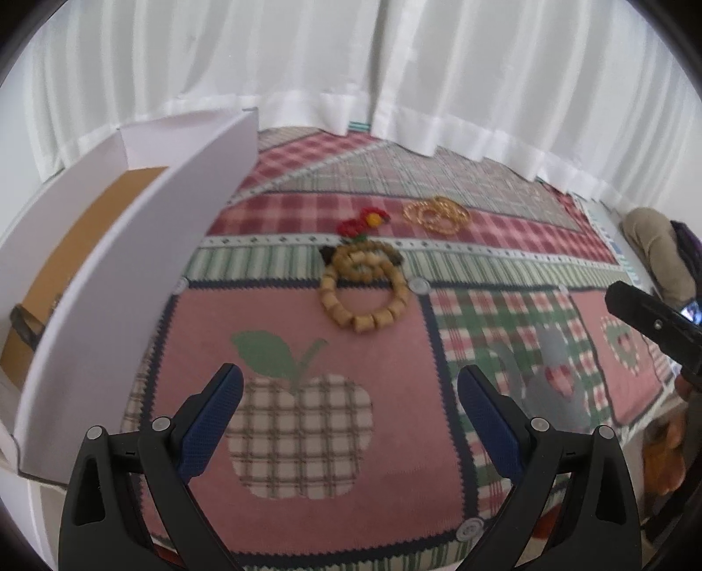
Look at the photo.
From this vantage point, how far off is the spot at pixel (535, 401) (centimetres)? Leave out the unit. 19.9
How far away does the spot at pixel (121, 258) sit from the point where this was shot (centimetres)? Leave out the unit. 14.5
Estimate the camera's range to the spot at pixel (557, 265). Measure in centimetres. Leave out the unit. 34.2
Compute the depth of the spot at pixel (465, 158) in camera coordinates. Measure in centimetres. Leave out the unit. 54.3
